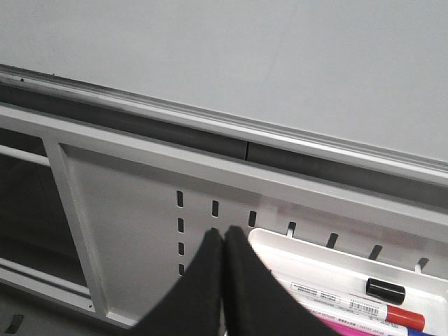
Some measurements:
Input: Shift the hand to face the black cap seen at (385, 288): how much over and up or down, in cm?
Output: 15 cm right and 15 cm down to line up with the black cap seen at (385, 288).
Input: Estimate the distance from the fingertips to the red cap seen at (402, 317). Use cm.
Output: 26 cm from the fingertips.
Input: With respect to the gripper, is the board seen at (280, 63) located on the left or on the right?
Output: Right!
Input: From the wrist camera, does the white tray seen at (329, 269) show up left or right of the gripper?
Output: Should be right.
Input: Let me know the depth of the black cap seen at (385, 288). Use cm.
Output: Looks like 32 cm.
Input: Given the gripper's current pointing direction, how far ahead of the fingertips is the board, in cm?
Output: About 15 cm, forward only.
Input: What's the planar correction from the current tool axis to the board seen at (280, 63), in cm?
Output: Aligning the claw with the board seen at (280, 63) in the end effector's frame takes 4 cm right and 5 cm up.
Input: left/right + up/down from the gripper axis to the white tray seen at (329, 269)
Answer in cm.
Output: The sideways and vertical offset from the gripper's axis to the white tray seen at (329, 269) is 10 cm right and 15 cm down.
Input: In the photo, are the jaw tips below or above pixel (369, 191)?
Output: In the photo, the jaw tips are below pixel (369, 191).
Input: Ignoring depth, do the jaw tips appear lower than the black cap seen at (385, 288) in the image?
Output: No.
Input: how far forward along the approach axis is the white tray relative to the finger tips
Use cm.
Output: Roughly 18 cm ahead of the tips.
